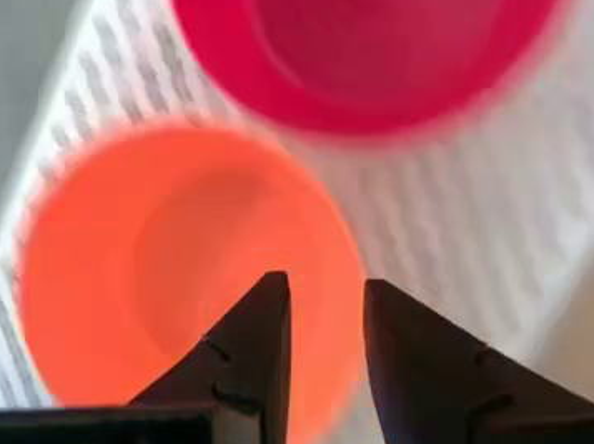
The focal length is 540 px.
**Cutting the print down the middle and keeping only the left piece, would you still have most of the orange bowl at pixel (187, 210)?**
yes

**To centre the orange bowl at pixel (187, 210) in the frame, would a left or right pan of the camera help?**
left

